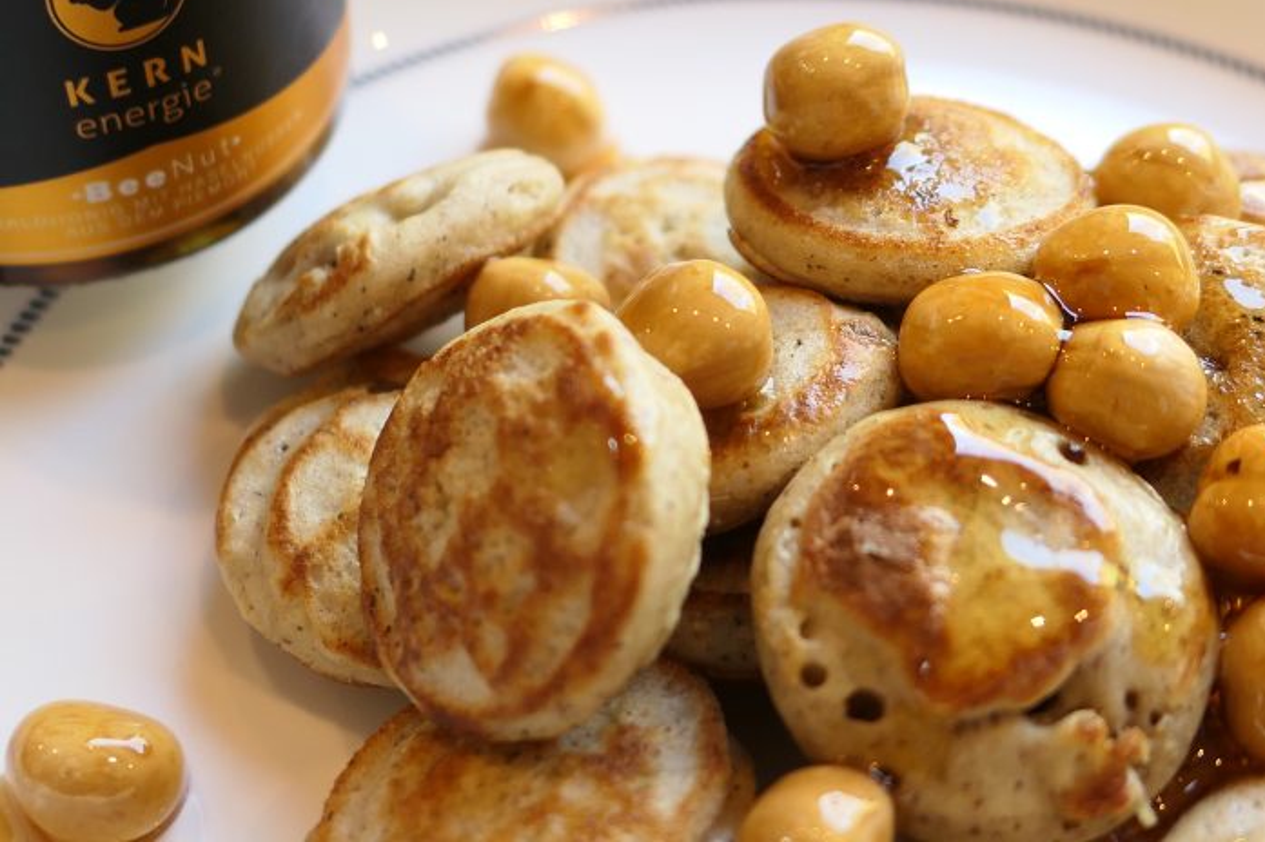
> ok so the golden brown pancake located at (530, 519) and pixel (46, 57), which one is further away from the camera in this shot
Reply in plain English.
Of the pair the golden brown pancake located at (530, 519) and pixel (46, 57), the one farther out is pixel (46, 57).
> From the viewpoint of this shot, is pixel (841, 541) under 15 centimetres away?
no
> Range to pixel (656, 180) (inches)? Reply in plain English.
Measured from the camera, pixel (656, 180) is 10 inches away.
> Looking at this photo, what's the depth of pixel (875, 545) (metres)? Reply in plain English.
Pixel (875, 545) has a depth from the camera of 0.20 metres.
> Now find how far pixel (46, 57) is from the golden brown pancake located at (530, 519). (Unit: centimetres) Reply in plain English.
Taking depth into account, the golden brown pancake located at (530, 519) and pixel (46, 57) are 7 centimetres apart.
